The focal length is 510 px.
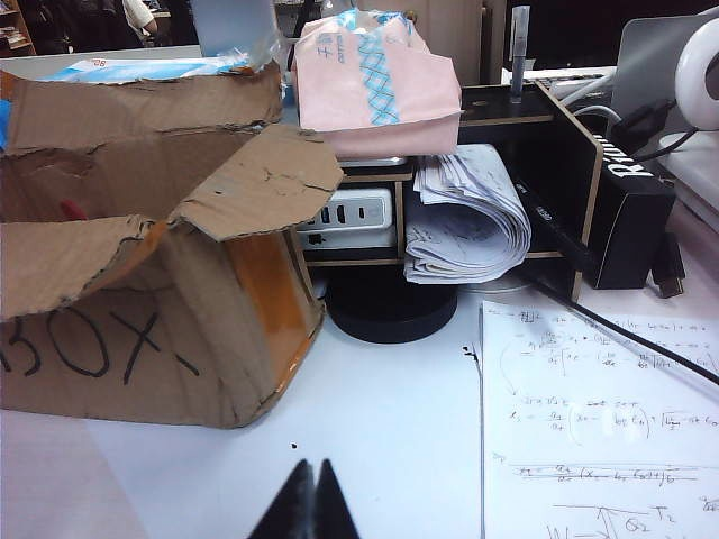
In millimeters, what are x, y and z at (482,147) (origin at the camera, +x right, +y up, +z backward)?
(94, 97, -413)

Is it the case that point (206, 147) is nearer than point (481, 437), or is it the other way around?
point (481, 437)

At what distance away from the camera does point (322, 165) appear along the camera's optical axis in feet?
0.862

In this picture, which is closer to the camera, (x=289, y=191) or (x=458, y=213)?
(x=289, y=191)

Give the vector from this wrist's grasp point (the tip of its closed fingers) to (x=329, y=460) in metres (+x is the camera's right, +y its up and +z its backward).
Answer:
(-0.011, -0.067, -0.180)

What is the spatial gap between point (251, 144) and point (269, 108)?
5.6cm

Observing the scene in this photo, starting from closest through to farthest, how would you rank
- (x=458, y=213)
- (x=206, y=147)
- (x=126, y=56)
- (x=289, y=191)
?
(x=289, y=191), (x=206, y=147), (x=458, y=213), (x=126, y=56)

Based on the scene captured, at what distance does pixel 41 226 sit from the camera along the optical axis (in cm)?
22.7

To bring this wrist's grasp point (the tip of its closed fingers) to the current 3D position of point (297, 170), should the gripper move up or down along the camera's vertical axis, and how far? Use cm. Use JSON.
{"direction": "up", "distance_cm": 8.6}

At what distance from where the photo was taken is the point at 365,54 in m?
0.341

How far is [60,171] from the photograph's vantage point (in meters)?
0.345

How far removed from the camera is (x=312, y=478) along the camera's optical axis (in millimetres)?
263

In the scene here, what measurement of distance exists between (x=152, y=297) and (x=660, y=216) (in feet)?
1.107

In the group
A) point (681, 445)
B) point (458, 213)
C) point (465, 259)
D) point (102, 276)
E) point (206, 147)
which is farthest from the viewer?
point (458, 213)

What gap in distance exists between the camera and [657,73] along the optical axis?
1.634ft

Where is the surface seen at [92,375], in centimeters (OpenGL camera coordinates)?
(-15.7, -6.2, -29.5)

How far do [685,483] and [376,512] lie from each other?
15.2 centimetres

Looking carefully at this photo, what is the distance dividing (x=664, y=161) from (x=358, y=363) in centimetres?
34.6

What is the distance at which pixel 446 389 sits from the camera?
1.037 ft

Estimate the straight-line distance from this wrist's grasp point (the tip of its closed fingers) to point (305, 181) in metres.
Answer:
0.174

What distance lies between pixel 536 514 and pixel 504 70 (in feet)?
1.410

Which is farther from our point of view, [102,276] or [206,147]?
[206,147]

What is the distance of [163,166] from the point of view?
0.327 metres

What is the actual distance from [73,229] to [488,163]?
0.891ft

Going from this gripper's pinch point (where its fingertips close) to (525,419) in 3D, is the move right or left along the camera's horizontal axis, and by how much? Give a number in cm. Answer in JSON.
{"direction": "right", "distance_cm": 9.9}

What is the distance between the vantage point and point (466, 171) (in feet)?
1.144

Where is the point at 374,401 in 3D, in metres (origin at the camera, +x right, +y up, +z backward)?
(0.005, -0.081, -0.311)
